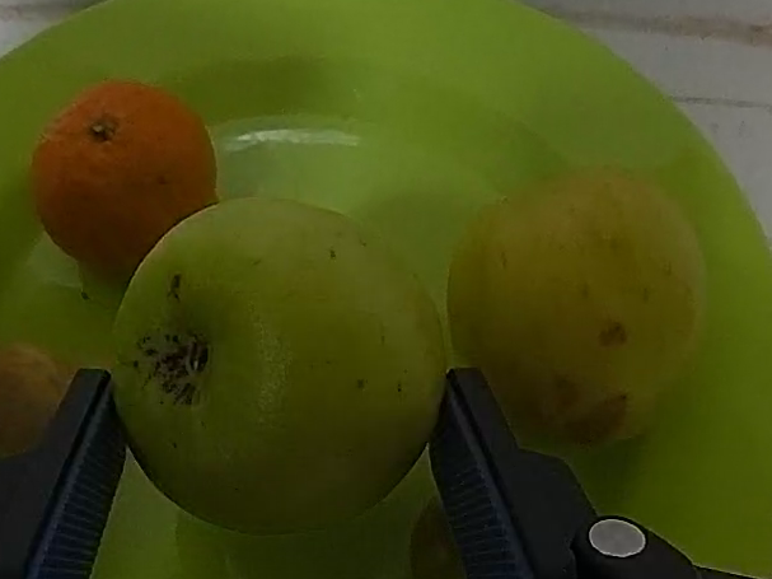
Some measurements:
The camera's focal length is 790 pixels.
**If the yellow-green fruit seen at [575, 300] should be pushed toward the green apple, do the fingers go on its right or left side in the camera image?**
Right

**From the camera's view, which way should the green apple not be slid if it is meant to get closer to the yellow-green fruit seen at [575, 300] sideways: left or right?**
Left

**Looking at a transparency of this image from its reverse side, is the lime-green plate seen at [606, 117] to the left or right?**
Left

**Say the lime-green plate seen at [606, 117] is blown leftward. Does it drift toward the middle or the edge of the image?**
The middle

